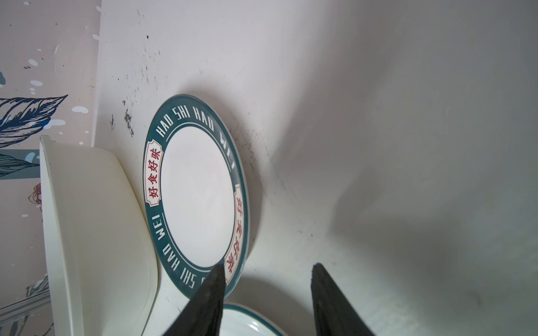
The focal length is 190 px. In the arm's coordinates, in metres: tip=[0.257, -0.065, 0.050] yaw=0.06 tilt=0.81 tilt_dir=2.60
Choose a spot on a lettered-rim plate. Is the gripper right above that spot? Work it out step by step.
Lettered-rim plate: pixel (183, 111)
Spot straight below the gripper: (302, 246)
Offset right in the picture: about -0.114 m
Offset up in the picture: about 0.094 m
Picture right, in the arm's axes = (cos(yaw), sin(yaw)) = (cos(0.06), sin(0.06)) = (0.998, 0.060)
Picture up, in the arm's axes = (-sin(yaw), cos(yaw)) = (-0.060, 0.998)
Move = offset right * picture right + offset up * picture up = -0.114 * (0.998, 0.060) + 0.094 * (-0.060, 0.998) = (-0.119, 0.087) m
Target = tip + move = (0.257, -0.065) + (-0.119, 0.087) = (0.138, 0.022) m
Length of the move = sqrt((-0.119)^2 + 0.087^2) = 0.147 m
Lined up (within 0.02 m)? 0.147 >= 0.02, so no
